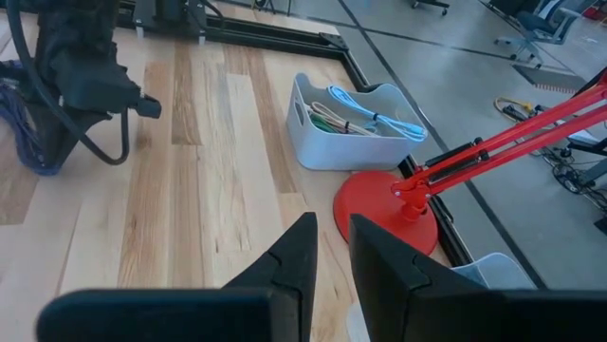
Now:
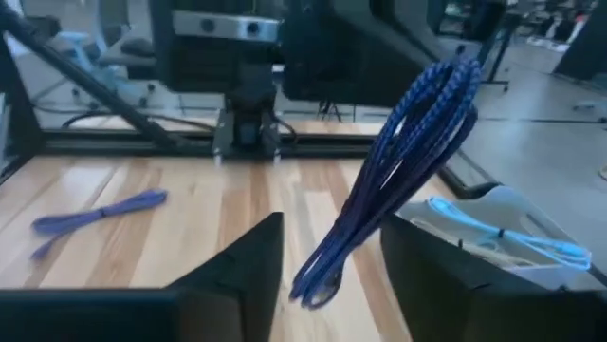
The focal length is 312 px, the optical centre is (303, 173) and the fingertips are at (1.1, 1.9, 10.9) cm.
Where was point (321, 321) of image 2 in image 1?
[230, 167]
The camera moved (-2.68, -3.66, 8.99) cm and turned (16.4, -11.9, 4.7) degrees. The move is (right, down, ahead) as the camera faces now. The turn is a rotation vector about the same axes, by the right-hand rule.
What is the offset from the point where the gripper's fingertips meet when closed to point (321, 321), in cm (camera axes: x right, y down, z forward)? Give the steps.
In image 1: (230, 167)
Lens distortion: small
Corrected for the turn = (230, 167) rotated by (-16.4, 11.9, -4.7) degrees = (298, 261)
Parallax in y = 261 - 321 = -60 px
Pixels from centre = 261 - 173 = 88 px
Depth = (focal length * move down - pixels from centre * move ahead) / parallax = (312 * (-3.66) - 88 * 8.99) / (-60) = (-1141.92 - 791.12) / (-60) = -1933.04 / (-60) = 32.2 cm
Right of the camera = (x - centre x) * depth / focal length = (321 - 303) * 32.2 / 312 = 1.9 cm
Down from the camera = (y - centre y) * depth / focal length = (321 - 173) * 32.2 / 312 = 15.3 cm
From the fingertips = (right, down, depth) - fingertips = (1.9, 15.3, 32.2) - (1.1, 1.9, 10.9) = (0.8, 13.4, 21.3) cm
Would the fingertips close on that exact spot? no
